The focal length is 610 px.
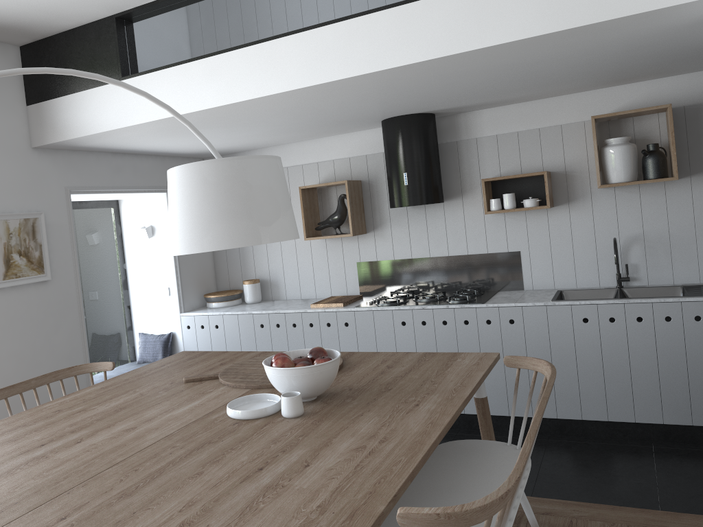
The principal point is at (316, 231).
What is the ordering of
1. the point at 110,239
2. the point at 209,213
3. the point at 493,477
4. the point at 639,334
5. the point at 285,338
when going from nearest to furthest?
the point at 209,213
the point at 493,477
the point at 639,334
the point at 285,338
the point at 110,239

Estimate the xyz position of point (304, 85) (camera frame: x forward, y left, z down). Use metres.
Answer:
(3.18, 0.07, -0.76)

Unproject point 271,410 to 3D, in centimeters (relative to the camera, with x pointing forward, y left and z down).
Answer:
(225, 17, 67)

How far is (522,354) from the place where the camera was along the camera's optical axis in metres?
4.06

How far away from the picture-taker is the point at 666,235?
413cm

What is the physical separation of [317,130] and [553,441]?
2794 mm

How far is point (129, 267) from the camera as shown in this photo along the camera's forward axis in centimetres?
562

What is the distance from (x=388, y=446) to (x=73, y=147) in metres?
3.40

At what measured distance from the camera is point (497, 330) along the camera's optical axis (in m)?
4.13

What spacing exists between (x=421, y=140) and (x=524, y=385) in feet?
6.12

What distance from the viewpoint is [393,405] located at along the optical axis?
2.21 meters

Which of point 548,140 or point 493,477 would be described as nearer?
point 493,477

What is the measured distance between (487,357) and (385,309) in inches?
69.4

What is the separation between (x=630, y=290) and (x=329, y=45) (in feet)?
8.87

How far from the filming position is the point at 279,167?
205 centimetres

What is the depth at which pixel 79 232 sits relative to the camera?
17.1ft

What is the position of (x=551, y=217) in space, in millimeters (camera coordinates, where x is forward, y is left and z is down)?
(4457, -1727, -97)

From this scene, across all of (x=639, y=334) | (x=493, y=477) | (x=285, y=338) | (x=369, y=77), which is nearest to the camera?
(x=493, y=477)

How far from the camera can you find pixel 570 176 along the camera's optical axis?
438cm

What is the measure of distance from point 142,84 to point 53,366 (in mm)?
2028

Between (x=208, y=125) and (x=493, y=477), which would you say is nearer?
(x=493, y=477)

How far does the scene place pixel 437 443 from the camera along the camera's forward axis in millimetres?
1867

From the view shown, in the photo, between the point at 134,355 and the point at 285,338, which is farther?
the point at 134,355
